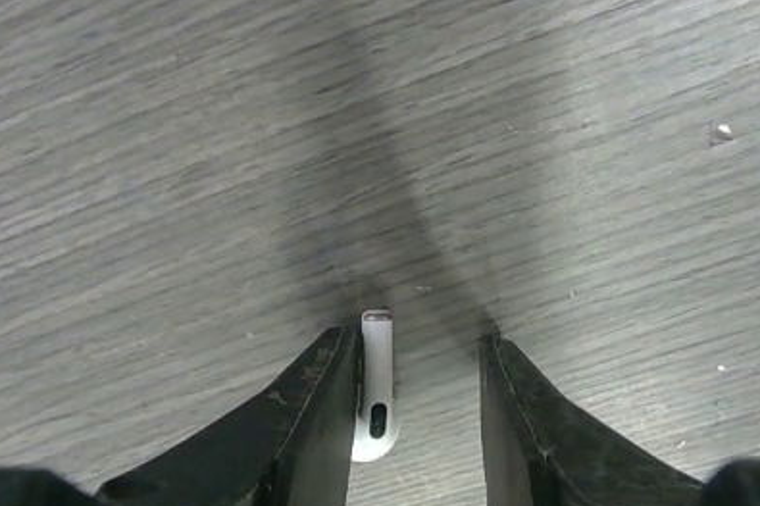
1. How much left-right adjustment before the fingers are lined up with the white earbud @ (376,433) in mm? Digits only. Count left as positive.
8
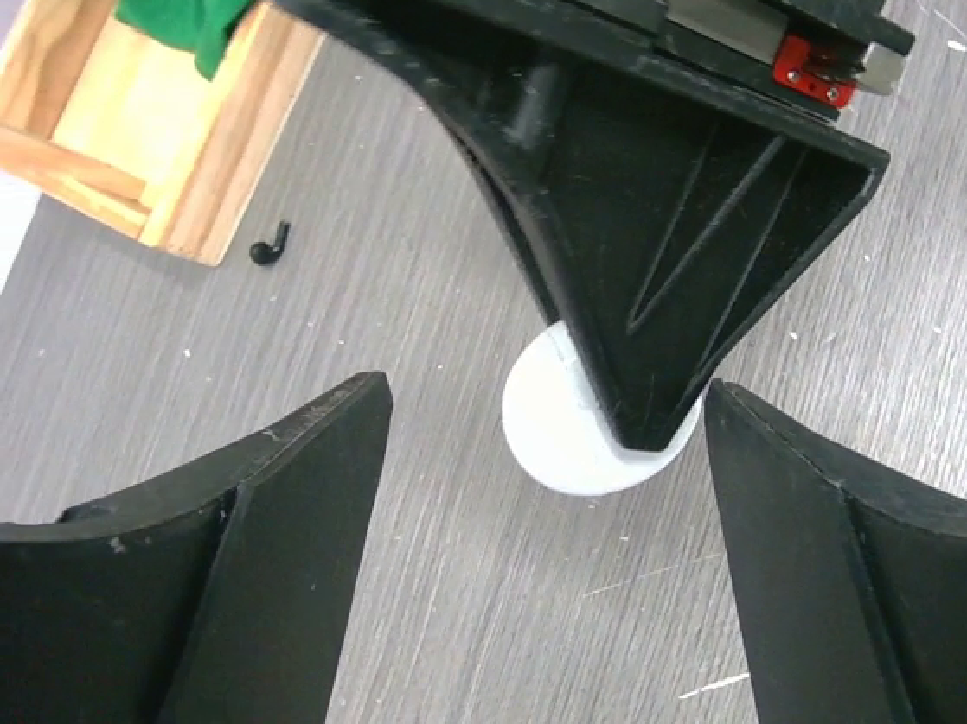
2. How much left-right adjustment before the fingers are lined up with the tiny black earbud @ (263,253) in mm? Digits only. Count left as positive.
181
